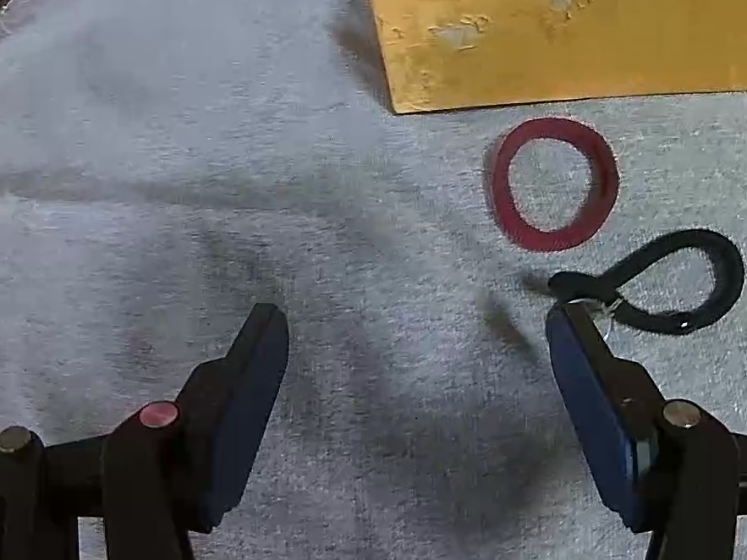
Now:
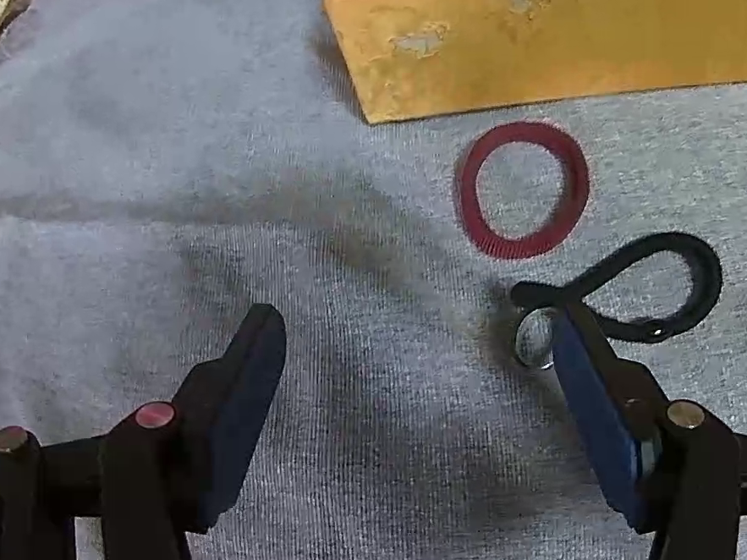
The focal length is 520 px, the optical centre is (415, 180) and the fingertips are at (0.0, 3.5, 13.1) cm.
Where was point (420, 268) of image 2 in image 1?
[453, 258]
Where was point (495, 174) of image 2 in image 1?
[525, 168]
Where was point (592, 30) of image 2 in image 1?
[624, 31]
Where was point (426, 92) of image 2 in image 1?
[458, 84]
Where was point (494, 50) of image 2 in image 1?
[530, 46]
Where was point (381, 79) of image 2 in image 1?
[416, 68]
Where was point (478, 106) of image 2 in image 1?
[507, 100]
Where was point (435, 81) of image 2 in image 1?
[468, 73]
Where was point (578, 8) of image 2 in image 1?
[614, 10]
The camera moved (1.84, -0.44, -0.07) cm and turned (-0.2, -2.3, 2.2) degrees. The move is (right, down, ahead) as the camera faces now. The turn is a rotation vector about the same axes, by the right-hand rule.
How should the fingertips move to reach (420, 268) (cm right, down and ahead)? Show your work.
Same point in image 1: (453, 258)
Lens distortion: small
Without the rotation = (453, 258) rotated by (0.2, 2.3, -2.2) degrees = (477, 255)
Parallax in x = 477 - 420 = 57 px
Pixels from centre = 477 - 415 = 62 px
Depth = (focal length * move right - pixels from centre * move ahead) / parallax = (520 * 1.84 - 62 * (-0.07)) / 57 = (956.8 - (-4.34)) / 57 = 961.14 / 57 = 16.9 cm
Right of the camera = (x - centre x) * depth / focal length = (420 - 415) * 16.9 / 520 = 0.2 cm
Down from the camera = (y - centre y) * depth / focal length = (268 - 180) * 16.9 / 520 = 2.9 cm
Offset = (right, down, depth) - fingertips = (0.2, 2.9, 16.9) - (0.0, 3.5, 13.1) = (0.2, -0.6, 3.8) cm
Between the fingers? no
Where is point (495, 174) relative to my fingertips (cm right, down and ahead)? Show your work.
Same point in image 1: (525, 168)
Lens distortion: small
Without the rotation = (525, 168) rotated by (0.2, 2.3, -2.2) degrees = (546, 161)
Parallax in x = 546 - 495 = 51 px
Pixels from centre = 546 - 415 = 131 px
Depth = (focal length * move right - pixels from centre * move ahead) / parallax = (520 * 1.84 - 131 * (-0.07)) / 51 = (956.8 - (-9.17)) / 51 = 965.97 / 51 = 18.9 cm
Right of the camera = (x - centre x) * depth / focal length = (495 - 415) * 18.9 / 520 = 2.9 cm
Down from the camera = (y - centre y) * depth / focal length = (174 - 180) * 18.9 / 520 = -0.2 cm
Offset = (right, down, depth) - fingertips = (2.9, -0.2, 18.9) - (0.0, 3.5, 13.1) = (2.9, -3.7, 5.8) cm
Between the fingers? no
